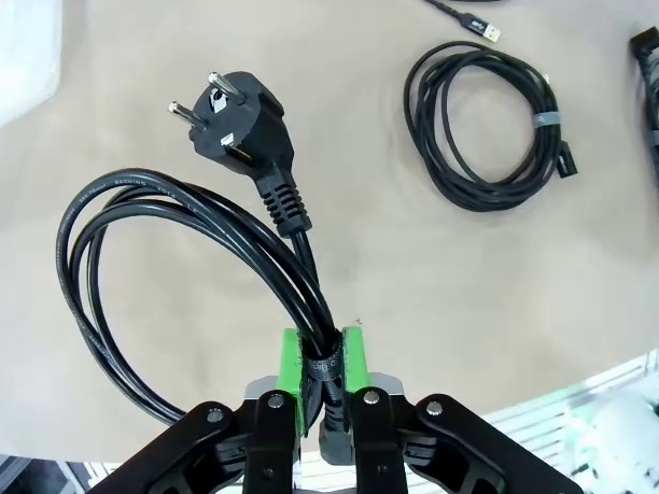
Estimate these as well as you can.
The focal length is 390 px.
(1) Pixel x=191, y=59 — depth?
a. 284mm
b. 152mm
Solution: a. 284mm
(2) Need depth of pixel x=307, y=164 from the camera.
a. 456mm
b. 301mm
Solution: b. 301mm
(3) Find the depth of pixel x=48, y=380.
a. 160mm
b. 78mm
c. 327mm
Solution: c. 327mm
